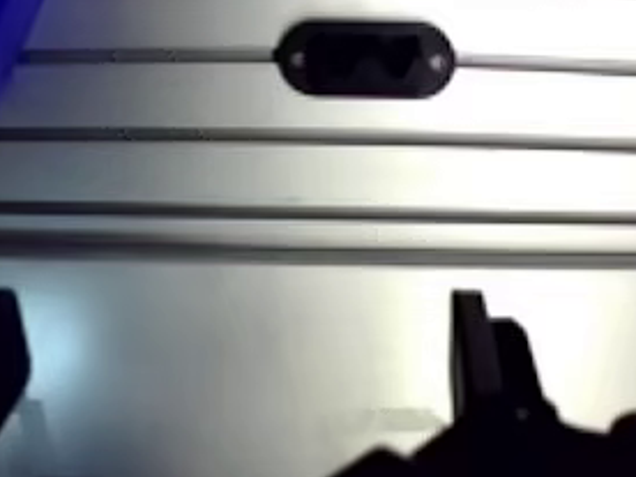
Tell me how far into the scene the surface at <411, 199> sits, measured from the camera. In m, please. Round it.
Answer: About 0.55 m.
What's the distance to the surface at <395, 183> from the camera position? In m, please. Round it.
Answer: 0.55 m.
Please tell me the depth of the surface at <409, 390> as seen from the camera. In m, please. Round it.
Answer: The depth is 0.59 m.
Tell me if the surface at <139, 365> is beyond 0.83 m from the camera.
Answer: no
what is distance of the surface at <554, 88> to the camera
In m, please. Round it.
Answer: 0.52 m or so.
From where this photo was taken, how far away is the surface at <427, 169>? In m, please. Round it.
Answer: About 0.54 m.
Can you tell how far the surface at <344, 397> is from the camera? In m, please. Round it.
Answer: 0.60 m, roughly.
